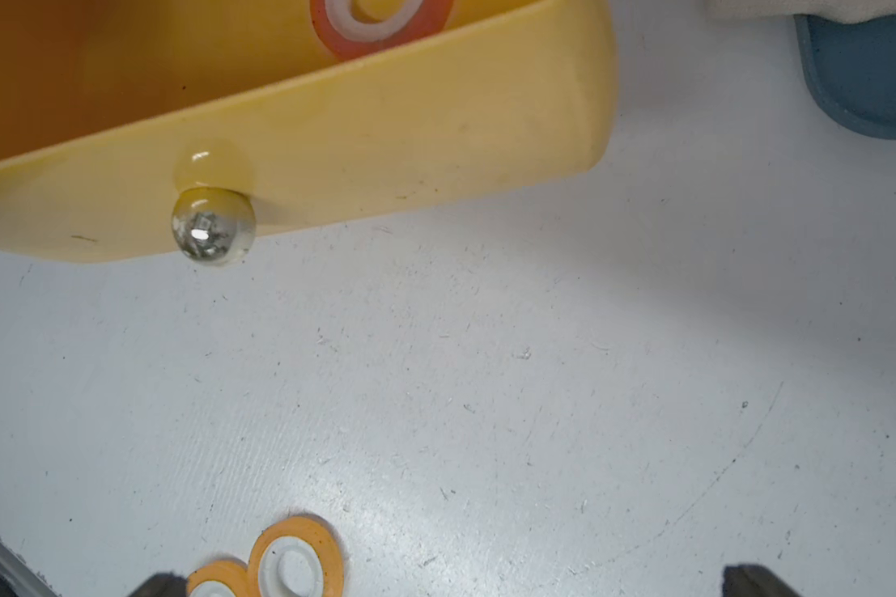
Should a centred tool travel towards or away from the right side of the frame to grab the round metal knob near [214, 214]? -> Away from.
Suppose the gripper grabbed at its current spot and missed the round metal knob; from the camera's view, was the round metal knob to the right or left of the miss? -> Left.
